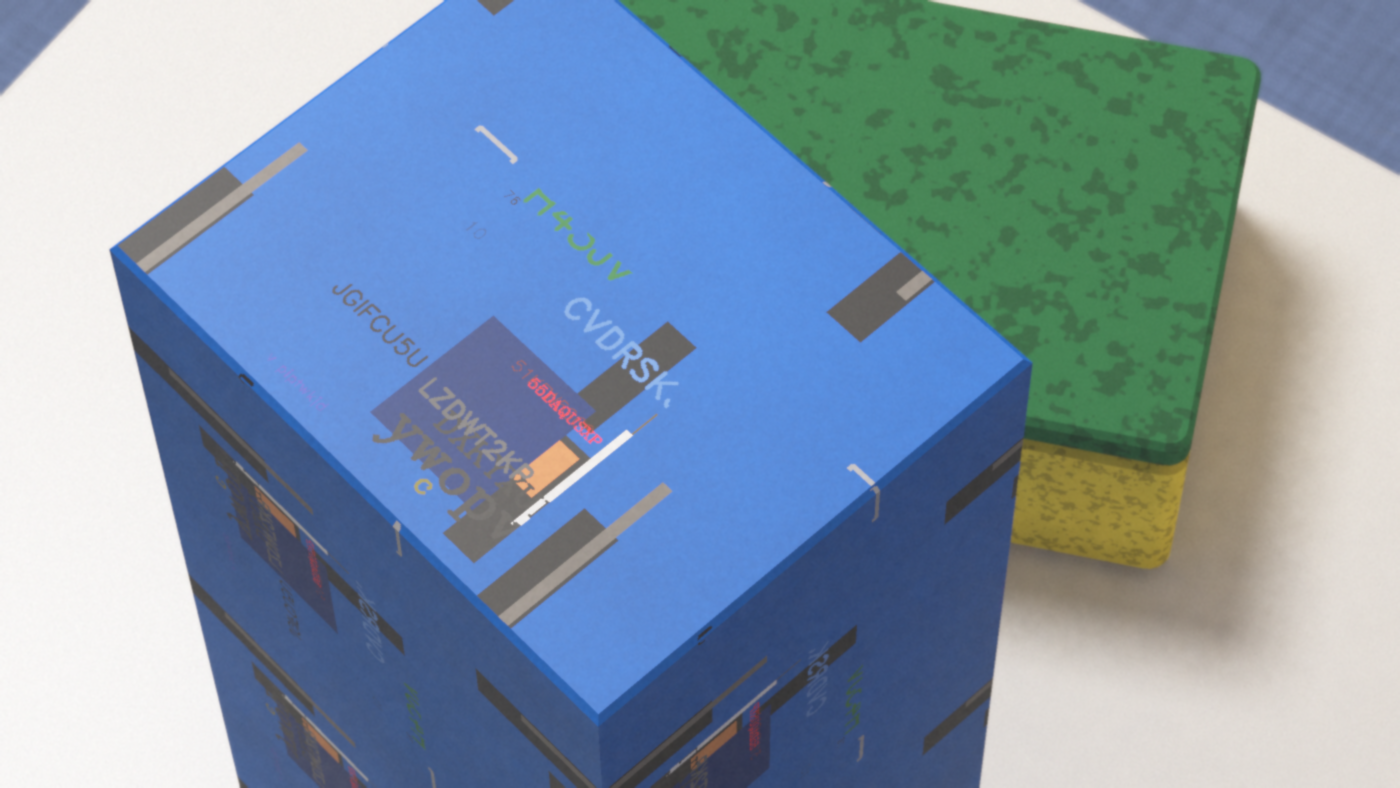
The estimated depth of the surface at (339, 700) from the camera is 20 inches.
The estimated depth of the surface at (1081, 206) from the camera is 25 inches.
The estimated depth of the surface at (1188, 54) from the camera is 25 inches.
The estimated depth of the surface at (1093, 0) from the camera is 70 inches.
